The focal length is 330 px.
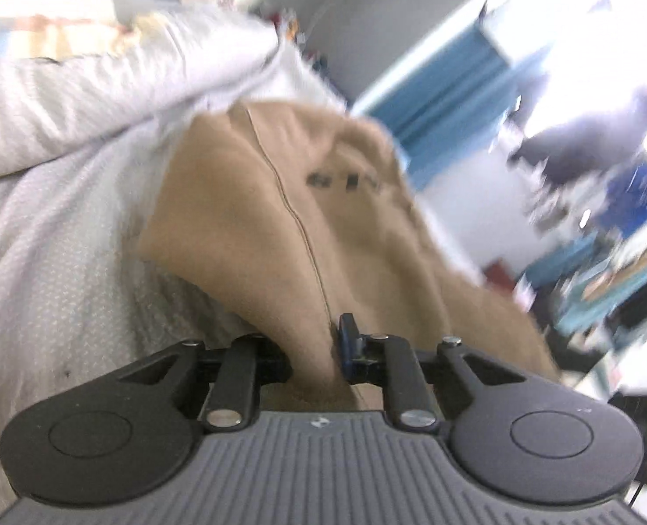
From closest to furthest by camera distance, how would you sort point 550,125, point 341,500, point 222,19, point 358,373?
point 341,500 < point 358,373 < point 222,19 < point 550,125

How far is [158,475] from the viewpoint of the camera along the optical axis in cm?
4.3

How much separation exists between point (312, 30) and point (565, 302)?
2.03 metres

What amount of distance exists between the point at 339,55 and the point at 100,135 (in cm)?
131.1

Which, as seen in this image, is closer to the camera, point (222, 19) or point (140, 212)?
point (140, 212)

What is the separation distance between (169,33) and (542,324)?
236.3 centimetres

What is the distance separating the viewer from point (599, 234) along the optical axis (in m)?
1.21

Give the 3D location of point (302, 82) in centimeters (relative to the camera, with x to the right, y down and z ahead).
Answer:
(-4.8, -40.2, 66.1)

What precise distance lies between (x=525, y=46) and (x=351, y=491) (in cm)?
239.5

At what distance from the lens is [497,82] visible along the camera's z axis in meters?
1.68

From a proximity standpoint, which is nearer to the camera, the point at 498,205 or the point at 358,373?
the point at 358,373

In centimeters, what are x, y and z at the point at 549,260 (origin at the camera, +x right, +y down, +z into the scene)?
(183.0, 0.6, 222.4)

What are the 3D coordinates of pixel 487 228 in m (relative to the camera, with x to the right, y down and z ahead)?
(1.274, -0.249, 2.348)

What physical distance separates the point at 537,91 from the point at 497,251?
1343mm

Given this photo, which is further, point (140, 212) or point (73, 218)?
point (140, 212)

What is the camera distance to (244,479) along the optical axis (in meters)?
0.05

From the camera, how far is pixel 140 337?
213mm

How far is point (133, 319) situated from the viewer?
0.22 metres

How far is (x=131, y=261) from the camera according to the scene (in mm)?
237

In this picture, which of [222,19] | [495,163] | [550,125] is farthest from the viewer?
[495,163]

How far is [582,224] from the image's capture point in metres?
1.42

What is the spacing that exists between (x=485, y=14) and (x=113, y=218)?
6.906 feet

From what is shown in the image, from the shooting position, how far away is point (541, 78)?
140.2 centimetres
